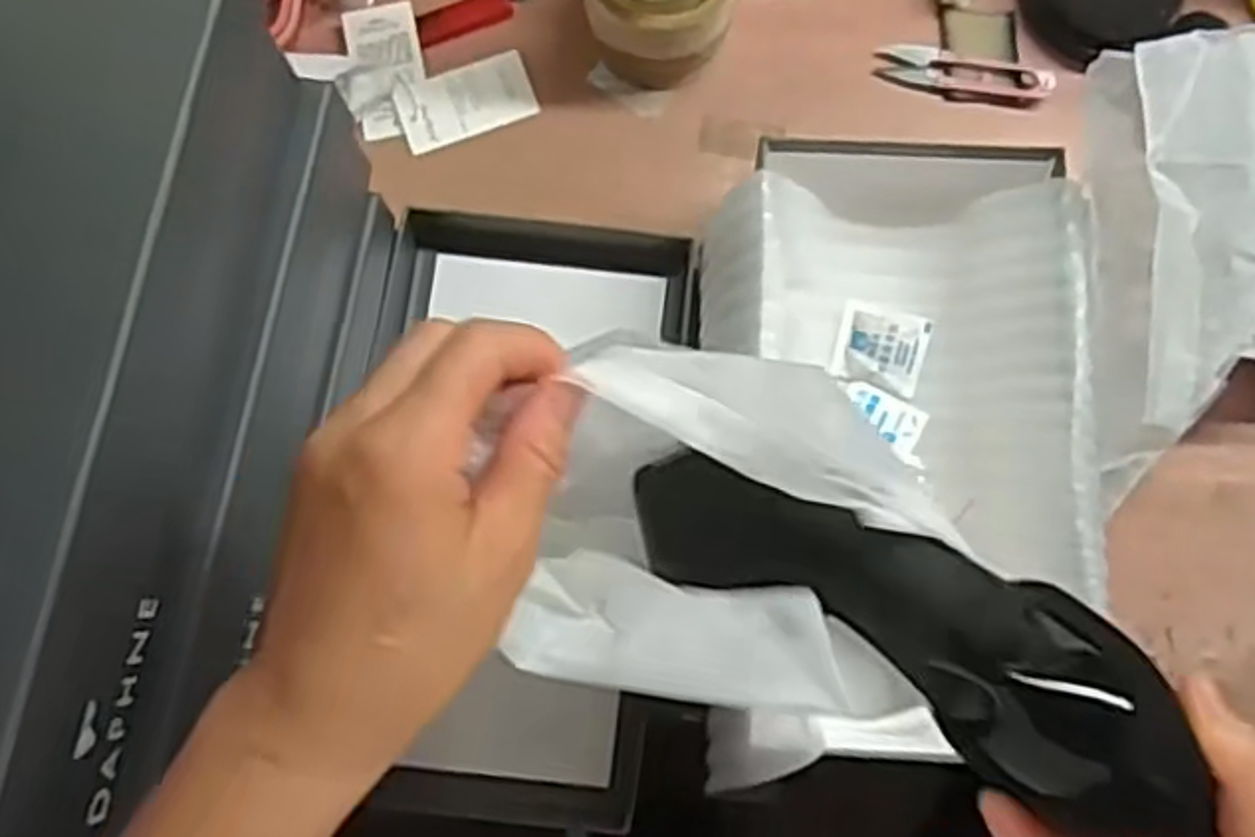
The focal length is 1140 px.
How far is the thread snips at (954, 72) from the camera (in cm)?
69.2
